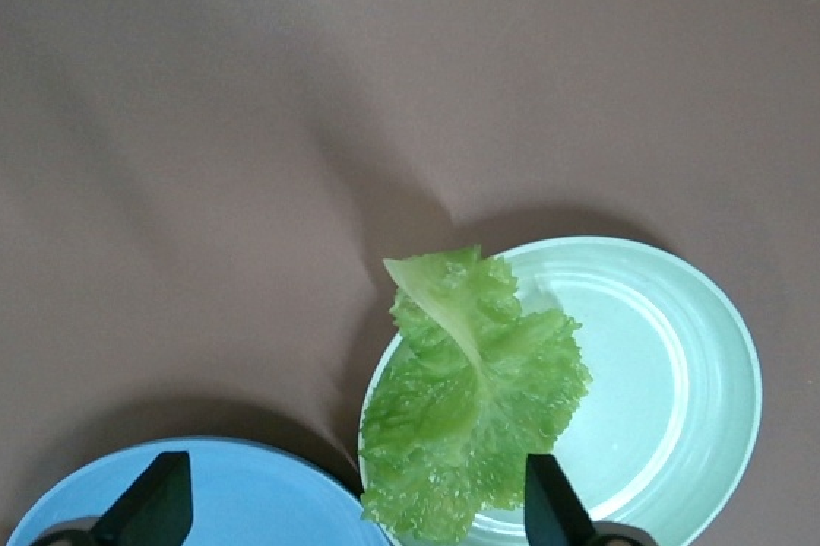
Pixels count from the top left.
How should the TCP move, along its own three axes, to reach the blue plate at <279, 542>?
4.7 cm left / 8.4 cm down / 11.3 cm forward
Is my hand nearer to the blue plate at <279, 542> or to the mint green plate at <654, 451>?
the blue plate
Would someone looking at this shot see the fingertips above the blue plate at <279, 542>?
yes
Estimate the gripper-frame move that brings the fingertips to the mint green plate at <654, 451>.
15.0 cm right / 4.6 cm down / 13.4 cm forward
